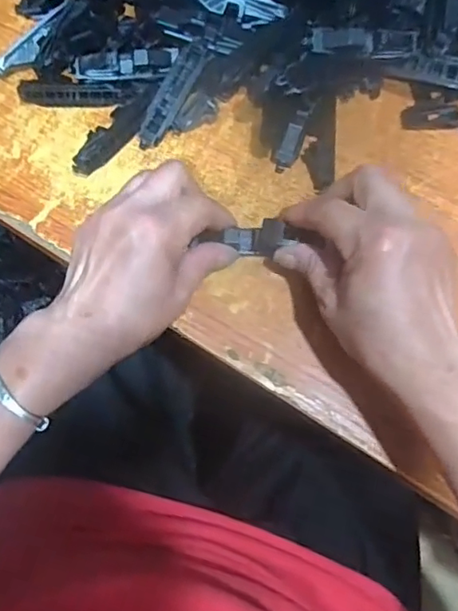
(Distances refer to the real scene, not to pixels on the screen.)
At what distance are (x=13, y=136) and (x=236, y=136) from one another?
16.5 centimetres

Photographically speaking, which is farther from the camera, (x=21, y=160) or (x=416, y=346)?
(x=21, y=160)

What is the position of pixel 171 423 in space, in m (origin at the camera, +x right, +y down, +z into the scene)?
(-0.051, 0.103, 0.477)

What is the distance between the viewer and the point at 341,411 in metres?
0.358

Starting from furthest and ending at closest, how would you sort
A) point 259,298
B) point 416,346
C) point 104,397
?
point 104,397 → point 259,298 → point 416,346

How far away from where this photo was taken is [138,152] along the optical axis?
39.1cm

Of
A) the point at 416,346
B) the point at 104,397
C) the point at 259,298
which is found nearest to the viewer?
the point at 416,346

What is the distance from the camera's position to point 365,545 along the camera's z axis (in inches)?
17.57

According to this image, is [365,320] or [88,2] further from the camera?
[88,2]

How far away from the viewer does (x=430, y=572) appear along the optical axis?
0.575m

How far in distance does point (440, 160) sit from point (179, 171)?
0.655 ft

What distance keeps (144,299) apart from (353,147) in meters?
0.202

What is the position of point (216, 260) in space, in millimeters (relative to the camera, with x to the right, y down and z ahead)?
(-9, -29, 357)

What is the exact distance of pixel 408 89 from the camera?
0.416m

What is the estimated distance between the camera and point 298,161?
1.303 ft

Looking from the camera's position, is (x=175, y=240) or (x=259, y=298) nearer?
(x=175, y=240)

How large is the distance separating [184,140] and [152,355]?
188 mm

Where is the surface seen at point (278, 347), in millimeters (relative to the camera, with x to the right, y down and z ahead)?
(32, 28, 366)

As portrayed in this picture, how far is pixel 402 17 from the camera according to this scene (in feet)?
1.242

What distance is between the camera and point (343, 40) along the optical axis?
36.8cm

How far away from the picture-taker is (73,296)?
1.021ft

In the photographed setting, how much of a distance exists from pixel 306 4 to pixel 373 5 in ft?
0.146

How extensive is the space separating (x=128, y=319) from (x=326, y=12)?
25.7 centimetres
